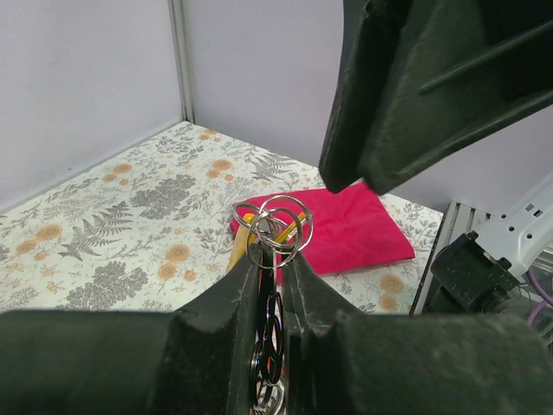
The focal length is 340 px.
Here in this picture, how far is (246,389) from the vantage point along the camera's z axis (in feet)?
0.286

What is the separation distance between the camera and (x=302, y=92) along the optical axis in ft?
2.495

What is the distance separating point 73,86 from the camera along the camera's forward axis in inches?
26.40

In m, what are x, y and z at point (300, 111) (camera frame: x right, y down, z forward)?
(0.051, -0.237, 0.789)

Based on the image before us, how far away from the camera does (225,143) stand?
2.808ft

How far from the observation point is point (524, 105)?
0.112m

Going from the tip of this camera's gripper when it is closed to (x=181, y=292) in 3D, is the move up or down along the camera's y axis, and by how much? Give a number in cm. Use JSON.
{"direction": "down", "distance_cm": 10.3}

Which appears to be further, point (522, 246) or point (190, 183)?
point (190, 183)

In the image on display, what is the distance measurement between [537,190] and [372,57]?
364 mm

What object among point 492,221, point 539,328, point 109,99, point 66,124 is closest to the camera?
point 492,221

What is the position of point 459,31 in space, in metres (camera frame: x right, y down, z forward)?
(0.056, -0.056, 0.104)

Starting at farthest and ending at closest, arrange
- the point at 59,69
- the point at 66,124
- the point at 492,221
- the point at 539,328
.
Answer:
1. the point at 66,124
2. the point at 59,69
3. the point at 539,328
4. the point at 492,221

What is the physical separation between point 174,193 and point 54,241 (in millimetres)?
225

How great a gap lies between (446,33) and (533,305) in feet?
1.915

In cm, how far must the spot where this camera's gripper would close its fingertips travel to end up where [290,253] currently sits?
2.2

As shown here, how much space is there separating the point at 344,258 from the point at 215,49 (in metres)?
0.601

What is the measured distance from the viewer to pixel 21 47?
22.53 inches

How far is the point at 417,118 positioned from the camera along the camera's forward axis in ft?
0.352

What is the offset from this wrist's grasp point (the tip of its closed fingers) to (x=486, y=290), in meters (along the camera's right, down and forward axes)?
(0.241, 0.070, 0.230)

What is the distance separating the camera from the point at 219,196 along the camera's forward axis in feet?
2.257

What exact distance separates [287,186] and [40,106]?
0.503 meters

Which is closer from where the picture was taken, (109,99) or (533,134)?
(533,134)

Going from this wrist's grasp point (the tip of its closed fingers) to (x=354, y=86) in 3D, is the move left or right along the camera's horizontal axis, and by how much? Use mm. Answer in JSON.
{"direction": "right", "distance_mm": 32}

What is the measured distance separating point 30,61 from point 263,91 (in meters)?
0.462

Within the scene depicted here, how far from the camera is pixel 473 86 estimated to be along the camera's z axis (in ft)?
0.365

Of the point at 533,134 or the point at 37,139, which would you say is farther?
the point at 37,139

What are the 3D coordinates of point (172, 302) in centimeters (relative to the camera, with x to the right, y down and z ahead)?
(-15.6, 13.3, 49.3)
